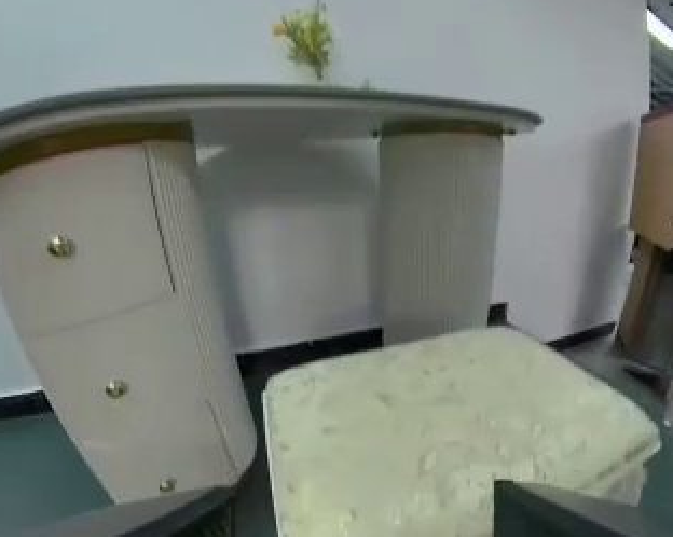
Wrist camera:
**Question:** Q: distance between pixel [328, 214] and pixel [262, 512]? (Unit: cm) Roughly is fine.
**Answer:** Roughly 84 cm

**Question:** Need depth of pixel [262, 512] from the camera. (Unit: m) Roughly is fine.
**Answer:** Roughly 0.55 m

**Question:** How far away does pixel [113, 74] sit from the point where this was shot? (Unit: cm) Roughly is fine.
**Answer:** Roughly 82 cm

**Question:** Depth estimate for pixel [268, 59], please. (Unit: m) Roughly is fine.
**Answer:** Roughly 0.92 m

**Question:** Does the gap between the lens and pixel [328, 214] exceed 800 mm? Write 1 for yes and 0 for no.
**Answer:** 1

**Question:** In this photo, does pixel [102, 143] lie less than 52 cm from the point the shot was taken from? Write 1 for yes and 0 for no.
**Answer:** 1

